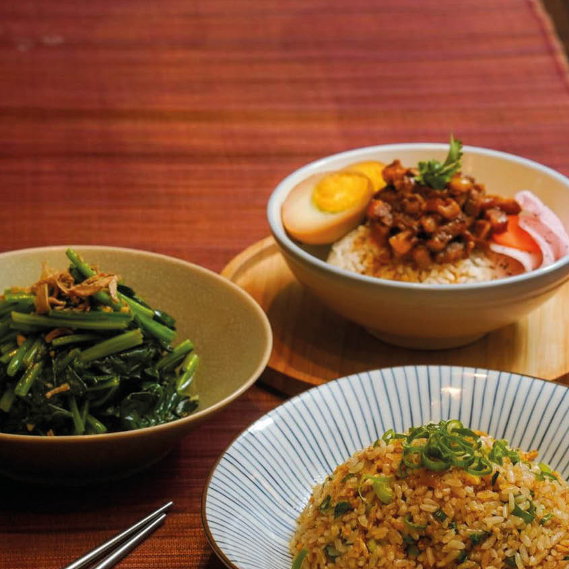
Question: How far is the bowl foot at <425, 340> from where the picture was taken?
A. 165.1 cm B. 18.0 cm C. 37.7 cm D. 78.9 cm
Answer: D

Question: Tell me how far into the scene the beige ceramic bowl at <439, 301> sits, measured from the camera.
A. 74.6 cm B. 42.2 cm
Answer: A

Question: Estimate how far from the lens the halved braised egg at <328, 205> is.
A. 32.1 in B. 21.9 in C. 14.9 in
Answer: A

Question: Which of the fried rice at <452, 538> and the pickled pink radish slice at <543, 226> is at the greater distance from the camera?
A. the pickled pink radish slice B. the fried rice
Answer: A

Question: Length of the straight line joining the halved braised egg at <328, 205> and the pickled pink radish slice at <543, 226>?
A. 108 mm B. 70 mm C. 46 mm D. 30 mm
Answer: A

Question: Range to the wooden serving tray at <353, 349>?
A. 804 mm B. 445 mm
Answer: A

